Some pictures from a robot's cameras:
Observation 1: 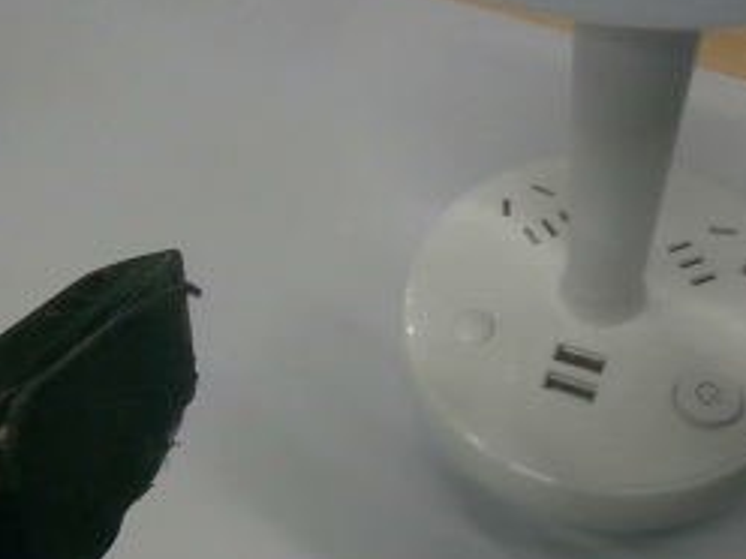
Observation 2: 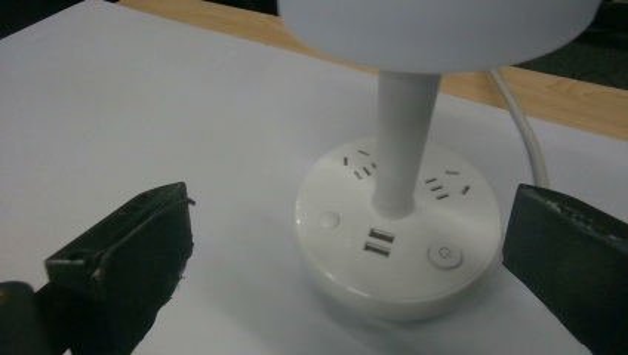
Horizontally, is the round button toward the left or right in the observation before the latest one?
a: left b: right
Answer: b
